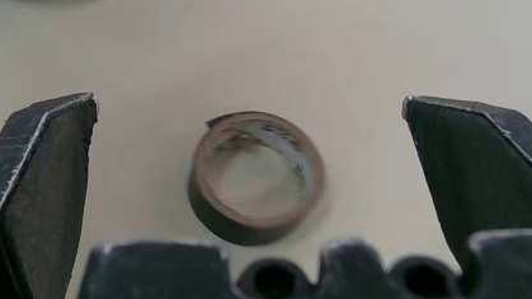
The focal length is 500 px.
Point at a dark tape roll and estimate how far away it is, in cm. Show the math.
Position in the image: (240, 130)
Edge pixels: (193, 158), (319, 200)
Apparent span = √((319 − 193)² + (200 − 158)²) = 133 px
True span ≈ 5.1 cm
Distance = focal length × true span / apparent span = 500 × 5.1 / 133 = 19.2 cm
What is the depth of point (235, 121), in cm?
20.3
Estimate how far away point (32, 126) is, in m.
0.074
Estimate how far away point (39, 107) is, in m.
0.082
